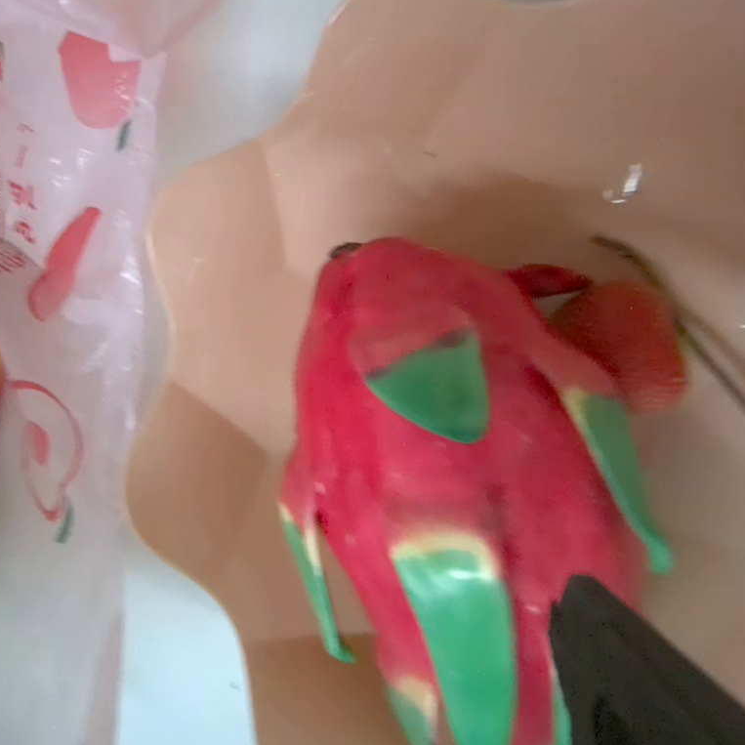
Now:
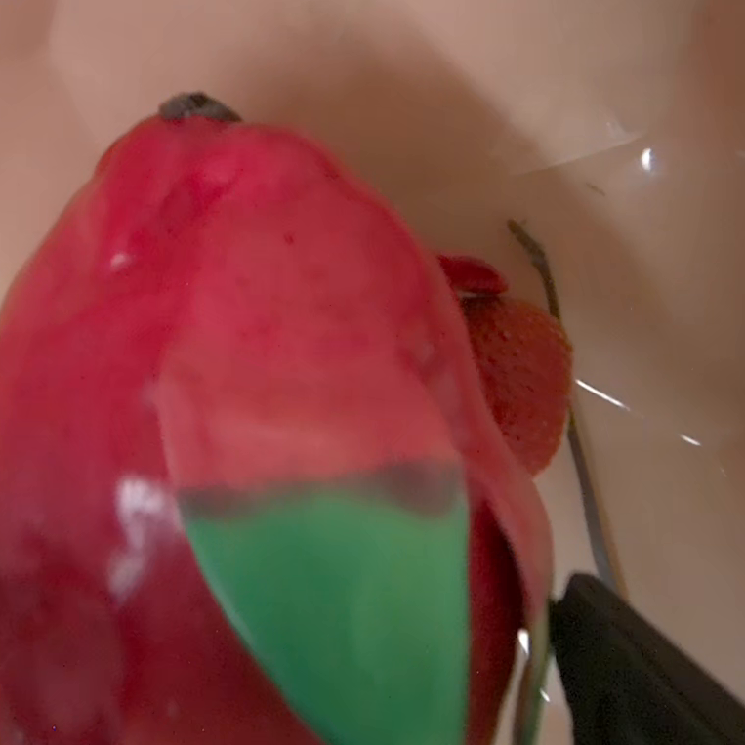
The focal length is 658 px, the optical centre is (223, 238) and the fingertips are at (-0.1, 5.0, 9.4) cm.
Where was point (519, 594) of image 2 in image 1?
[557, 395]
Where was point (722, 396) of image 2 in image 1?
out of view
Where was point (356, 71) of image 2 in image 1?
[453, 198]
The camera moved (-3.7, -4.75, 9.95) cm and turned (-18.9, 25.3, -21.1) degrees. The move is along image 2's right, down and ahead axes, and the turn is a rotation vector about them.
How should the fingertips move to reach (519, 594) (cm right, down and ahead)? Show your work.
Match in image 1: (557, 395)
Lens distortion: small
Without the rotation = (557, 395) rotated by (18.9, -25.3, 21.1) degrees = (210, 217)
Disparity in y = 217 - 594 = -377 px
Pixels from centre = 217 - 238 = -21 px
Depth = (focal length · move down - pixels from centre · move ahead) / disparity = (658 · (-4.75) - (-21) · 9.95) / (-377) = (-3125.5 - (-208.95)) / (-377) = -2916.55 / (-377) = 7.7 cm
Right of the camera ≈ 3.5 cm
Down from the camera ≈ 3.9 cm
Offset = (right, down, depth) - fingertips = (3.5, 3.9, 7.7) - (-0.1, 5.0, 9.4) = (3.6, -1.1, -1.7) cm
Between the fingers? maybe
